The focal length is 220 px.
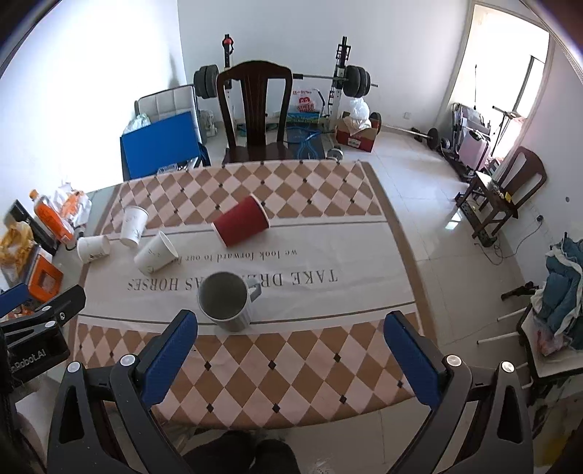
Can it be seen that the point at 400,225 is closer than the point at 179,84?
Yes

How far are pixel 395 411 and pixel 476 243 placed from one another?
1553mm

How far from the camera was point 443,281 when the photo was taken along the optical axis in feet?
4.197

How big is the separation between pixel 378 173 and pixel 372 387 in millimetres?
1870

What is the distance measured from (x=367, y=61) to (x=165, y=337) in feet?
8.663

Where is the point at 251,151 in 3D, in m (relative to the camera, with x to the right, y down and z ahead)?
(-0.229, -0.600, 1.295)

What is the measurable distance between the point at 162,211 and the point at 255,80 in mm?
948

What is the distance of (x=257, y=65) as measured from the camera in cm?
92.8

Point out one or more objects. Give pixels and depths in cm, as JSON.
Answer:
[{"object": "white paper cup", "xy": [155, 253], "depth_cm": 42.4}, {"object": "red paper cup", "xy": [241, 225], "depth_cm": 46.0}]

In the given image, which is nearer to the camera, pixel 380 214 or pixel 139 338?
pixel 139 338

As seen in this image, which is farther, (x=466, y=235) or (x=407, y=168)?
(x=407, y=168)

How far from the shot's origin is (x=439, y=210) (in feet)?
5.426

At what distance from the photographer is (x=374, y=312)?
0.435 metres

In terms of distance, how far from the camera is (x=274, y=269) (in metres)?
0.481

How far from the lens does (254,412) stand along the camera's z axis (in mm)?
322

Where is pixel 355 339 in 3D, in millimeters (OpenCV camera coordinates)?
(132, 181, 404)

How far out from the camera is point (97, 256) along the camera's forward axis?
17.70 inches

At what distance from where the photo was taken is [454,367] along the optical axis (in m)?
0.061
